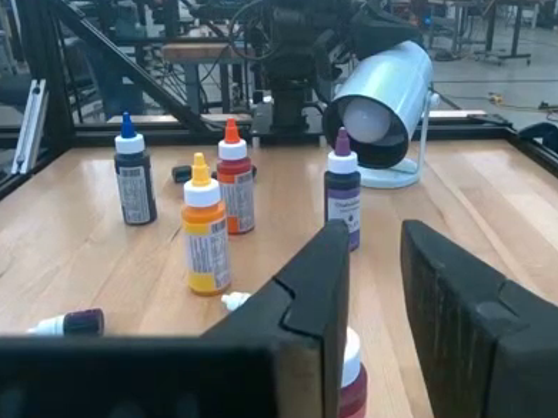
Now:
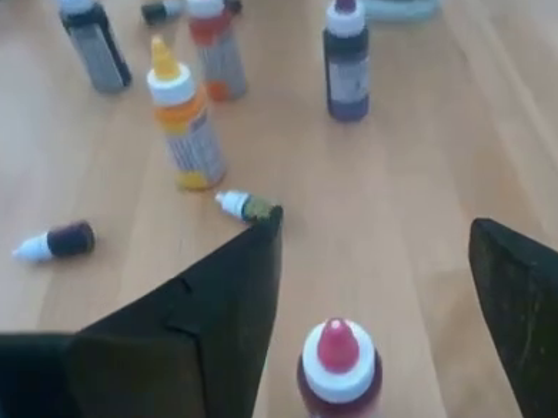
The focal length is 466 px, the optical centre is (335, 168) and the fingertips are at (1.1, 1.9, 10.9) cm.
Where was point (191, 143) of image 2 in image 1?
[209, 243]
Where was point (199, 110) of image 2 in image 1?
[220, 217]
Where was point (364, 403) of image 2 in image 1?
[359, 406]
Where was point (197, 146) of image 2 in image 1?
[213, 247]
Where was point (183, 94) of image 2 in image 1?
[210, 199]
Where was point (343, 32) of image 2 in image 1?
[339, 171]
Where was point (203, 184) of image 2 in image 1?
[211, 288]
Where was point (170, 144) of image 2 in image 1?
[190, 243]
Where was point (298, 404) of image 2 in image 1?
out of view
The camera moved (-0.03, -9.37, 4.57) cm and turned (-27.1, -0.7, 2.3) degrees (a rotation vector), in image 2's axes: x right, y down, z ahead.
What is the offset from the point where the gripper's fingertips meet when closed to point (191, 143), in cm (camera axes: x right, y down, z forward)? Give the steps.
In image 1: (209, 243)
Lens distortion: small
Without the rotation = (209, 243) rotated by (27.1, 0.7, -2.3) degrees = (209, 22)
Shift in y = 22 - 143 = -121 px
Pixels from centre = 22 - 168 = -146 px
Depth = (focal length · move down - pixels from centre · move ahead) / shift = (466 · (-9.37) - (-146) · 4.57) / (-121) = (-4366.42 - (-667.22)) / (-121) = -3699.2 / (-121) = 30.6 cm
Right of the camera = (x - centre x) · depth / focal length = (191 - 335) · 30.6 / 466 = -9.5 cm
Down from the camera = (y - centre y) · depth / focal length = (143 - 168) · 30.6 / 466 = -1.6 cm
From the fingertips = (right, down, depth) - fingertips = (-9.5, -1.6, 30.6) - (1.1, 1.9, 10.9) = (-10.6, -3.5, 19.7) cm
Between the fingers? no
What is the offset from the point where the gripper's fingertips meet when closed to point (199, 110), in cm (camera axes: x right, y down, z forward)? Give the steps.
In image 1: (220, 217)
Lens distortion: small
Without the rotation = (220, 217) rotated by (27.1, 0.7, -2.3) degrees = (217, -7)
Shift in y = -7 - 110 = -117 px
Pixels from centre = -7 - 168 = -175 px
Depth = (focal length · move down - pixels from centre · move ahead) / shift = (466 · (-9.37) - (-175) · 4.57) / (-117) = (-4366.42 - (-799.75)) / (-117) = -3566.67 / (-117) = 30.5 cm
Right of the camera = (x - centre x) · depth / focal length = (199 - 335) · 30.5 / 466 = -8.9 cm
Down from the camera = (y - centre y) · depth / focal length = (110 - 168) · 30.5 / 466 = -3.8 cm
From the fingertips = (right, down, depth) - fingertips = (-8.9, -3.8, 30.5) - (1.1, 1.9, 10.9) = (-10.0, -5.7, 19.6) cm
Between the fingers? no
